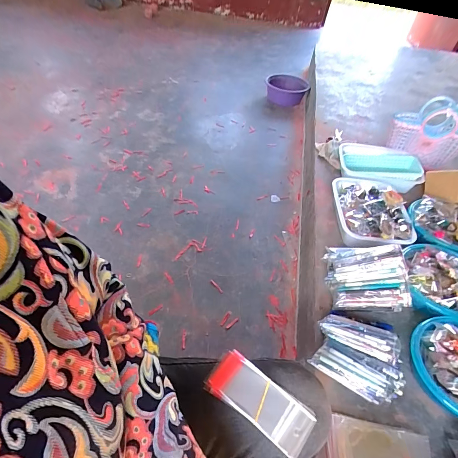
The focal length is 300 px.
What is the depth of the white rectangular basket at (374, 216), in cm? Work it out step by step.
Edge pixels: (336, 214), (408, 214)
Real size ≈ 22.5 cm
Size in the image = 408 − 336 = 72 px
Depth = focal length × real size / size in the image = 300 × 22.5 / 72 = 93.8 cm
